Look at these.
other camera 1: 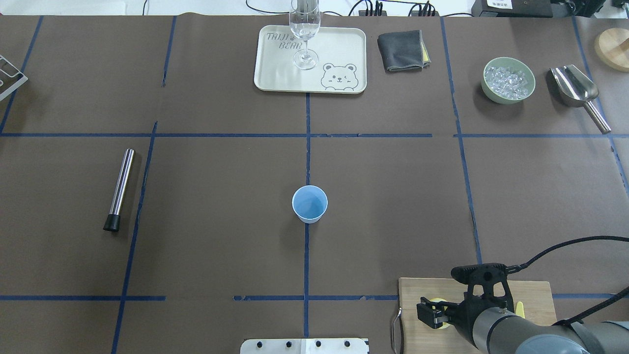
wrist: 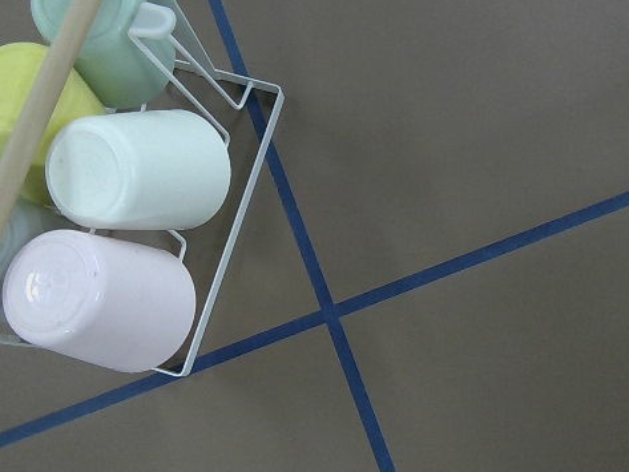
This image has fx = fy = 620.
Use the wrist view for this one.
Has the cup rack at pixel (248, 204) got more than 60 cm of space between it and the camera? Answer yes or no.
No.

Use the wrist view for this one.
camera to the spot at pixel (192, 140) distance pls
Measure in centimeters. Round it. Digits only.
36

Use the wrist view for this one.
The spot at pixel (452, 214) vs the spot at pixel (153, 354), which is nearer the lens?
spot at pixel (153, 354)

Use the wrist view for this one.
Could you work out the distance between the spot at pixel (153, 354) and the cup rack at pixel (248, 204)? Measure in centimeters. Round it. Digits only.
15

